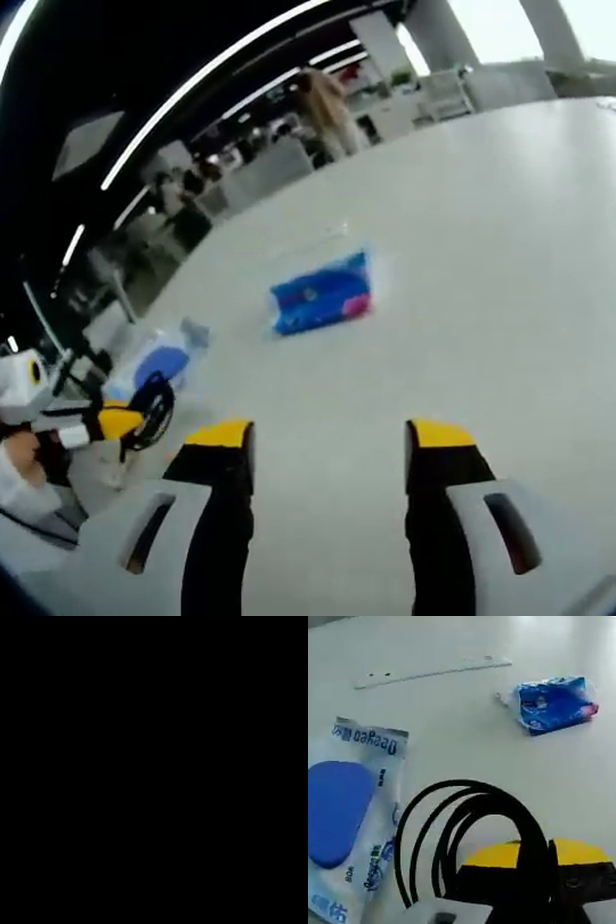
Q1. Judge whether the spot at pixel column 585, row 706 lies more than 20 centimetres away from the camera. Return a boolean.
A1. true

Q2. Out of the thin white strip near column 432, row 668 and the spot at pixel column 419, row 788, which one is the farther away?
A2. the thin white strip near column 432, row 668

Q3. Under 10 centimetres from the camera, the spot at pixel column 419, row 809? Return a boolean.
A3. false

Q4. What's the distance to the blue wipes pack near column 553, row 704 from the camera position? No need to be exact. Write numbers in words.
A4. thirty-two centimetres

